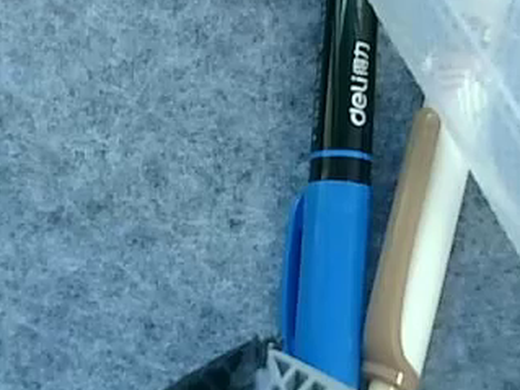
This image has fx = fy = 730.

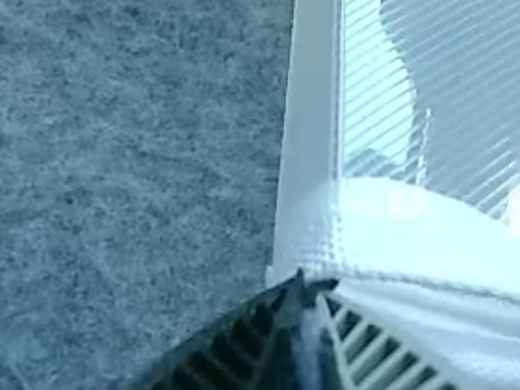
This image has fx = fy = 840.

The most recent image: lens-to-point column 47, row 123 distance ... 21.6 centimeters
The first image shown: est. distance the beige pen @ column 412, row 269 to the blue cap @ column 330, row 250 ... 1.5 centimeters
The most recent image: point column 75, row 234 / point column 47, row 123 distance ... 3.1 centimeters
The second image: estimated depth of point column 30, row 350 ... 19.4 centimeters
